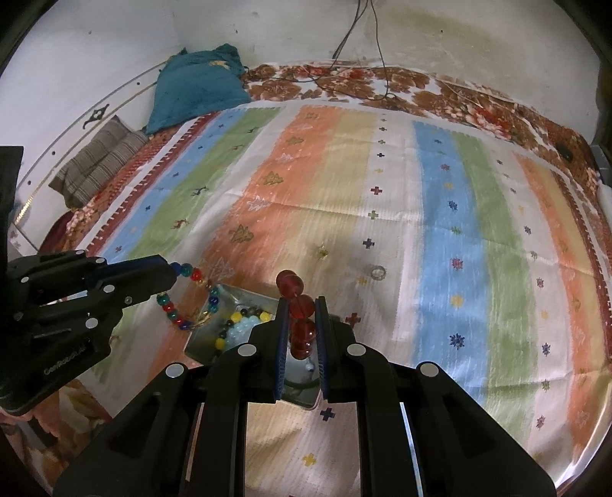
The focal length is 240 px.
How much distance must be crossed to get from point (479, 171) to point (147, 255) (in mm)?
702

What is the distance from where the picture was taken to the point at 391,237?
0.327 m

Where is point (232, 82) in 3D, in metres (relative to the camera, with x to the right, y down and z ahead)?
(-0.265, -0.608, 0.664)

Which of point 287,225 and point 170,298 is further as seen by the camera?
point 287,225

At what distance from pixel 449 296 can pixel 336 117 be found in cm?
50.6

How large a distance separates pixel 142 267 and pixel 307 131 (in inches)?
19.83

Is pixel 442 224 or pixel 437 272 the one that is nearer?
pixel 437 272

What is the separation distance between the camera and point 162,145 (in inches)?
23.53

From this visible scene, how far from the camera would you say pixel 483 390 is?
18.6cm

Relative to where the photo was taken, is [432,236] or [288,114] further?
[288,114]

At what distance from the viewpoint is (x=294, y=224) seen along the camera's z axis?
14.18 inches

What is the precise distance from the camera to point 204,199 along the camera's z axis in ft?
1.362

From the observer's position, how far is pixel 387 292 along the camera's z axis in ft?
0.922

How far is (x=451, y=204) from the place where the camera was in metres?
0.350

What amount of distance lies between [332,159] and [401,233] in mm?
214

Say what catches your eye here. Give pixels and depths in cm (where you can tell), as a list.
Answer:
- red bead bracelet [300,306]
- striped cushion [95,161]
- striped cloth [439,229]: 32.4 cm
- tray [249,298]: 25.1 cm

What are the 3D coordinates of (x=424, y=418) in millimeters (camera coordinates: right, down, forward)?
(36, 51, 50)

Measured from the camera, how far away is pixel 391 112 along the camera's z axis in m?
0.558
